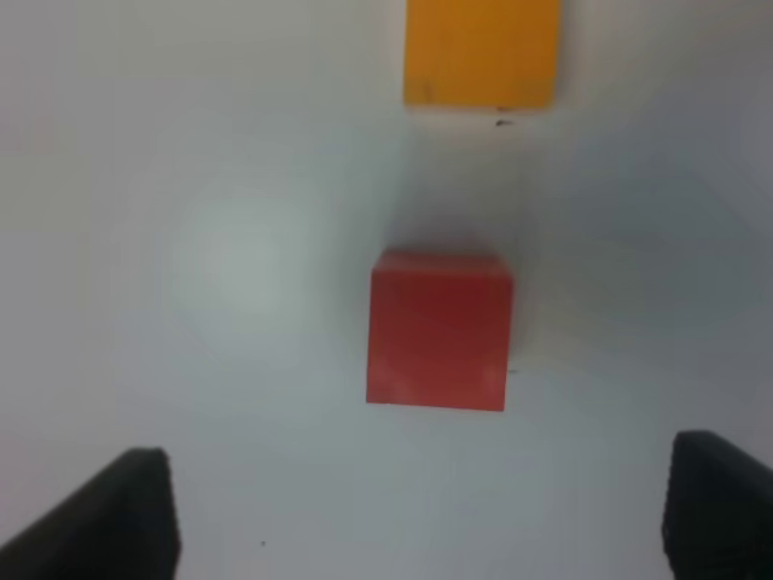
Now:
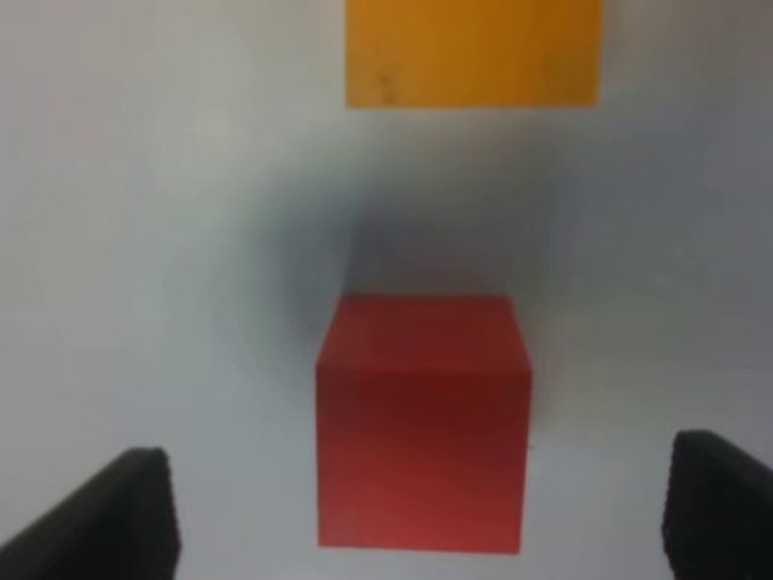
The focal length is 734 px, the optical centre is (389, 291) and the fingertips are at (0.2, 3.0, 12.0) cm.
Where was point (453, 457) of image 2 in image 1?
[460, 337]
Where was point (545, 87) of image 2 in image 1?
[520, 93]
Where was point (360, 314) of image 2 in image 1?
[398, 259]
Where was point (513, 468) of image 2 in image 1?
[500, 348]
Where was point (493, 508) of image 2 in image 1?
[485, 375]
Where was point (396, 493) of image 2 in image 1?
[421, 361]
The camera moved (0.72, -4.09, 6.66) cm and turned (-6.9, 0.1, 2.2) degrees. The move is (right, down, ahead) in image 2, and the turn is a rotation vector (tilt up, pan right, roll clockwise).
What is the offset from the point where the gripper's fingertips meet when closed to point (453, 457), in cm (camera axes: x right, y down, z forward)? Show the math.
In image 1: (460, 337)
Lens distortion: small
Without the rotation = (460, 337) rotated by (6.9, -0.1, -2.2) degrees = (459, 246)
Shift in y = 246 − 457 = -211 px
Pixels from centre = 246 − 291 = -45 px
Depth = (focal length × move down − pixels from centre × move ahead) ÷ shift = (734 × (-4.09) − (-45) × 6.66) ÷ (-211) = (-3002.06 − (-299.7)) ÷ (-211) = -2702.36 ÷ (-211) = 12.8 cm
Right of the camera = (x − centre x) × depth ÷ focal length = (453 − 389) × 12.8 ÷ 734 = 1.1 cm
Down from the camera = (y − centre y) × depth ÷ focal length = (457 − 291) × 12.8 ÷ 734 = 2.9 cm
From the fingertips = (right, down, depth) − fingertips = (1.1, 2.9, 12.8) − (0.2, 3.0, 12.0) = (0.9, -0.1, 0.8) cm
Would the fingertips close on that exact spot? maybe
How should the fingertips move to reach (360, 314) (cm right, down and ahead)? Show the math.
In image 1: (398, 259)
Lens distortion: small
Without the rotation = (398, 259) rotated by (6.9, -0.1, -2.2) degrees = (394, 169)
Shift in y = 169 − 314 = -145 px
Pixels from centre = 169 − 291 = -122 px
Depth = (focal length × move down − pixels from centre × move ahead) ÷ shift = (734 × (-4.09) − (-122) × 6.66) ÷ (-145) = (-3002.06 − (-812.52)) ÷ (-145) = -2189.54 ÷ (-145) = 15.1 cm
Right of the camera = (x − centre x) × depth ÷ focal length = (360 − 389) × 15.1 ÷ 734 = -0.6 cm
Down from the camera = (y − centre y) × depth ÷ focal length = (314 − 291) × 15.1 ÷ 734 = 0.5 cm
From the fingertips = (right, down, depth) − fingertips = (-0.6, 0.5, 15.1) − (0.2, 3.0, 12.0) = (-0.8, -2.5, 3.1) cm
Would the fingertips close on that exact spot? no
